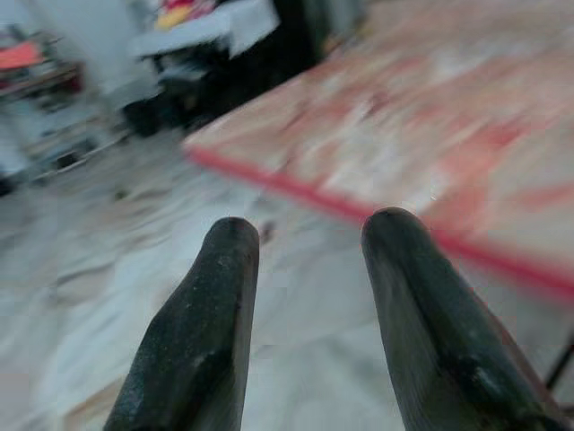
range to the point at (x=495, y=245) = 16.8 centimeters
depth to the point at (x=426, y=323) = 6.2 centimeters
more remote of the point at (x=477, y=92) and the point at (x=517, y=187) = the point at (x=477, y=92)
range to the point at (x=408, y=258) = 7.6 centimeters
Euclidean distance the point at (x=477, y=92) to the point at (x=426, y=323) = 30.8 centimeters
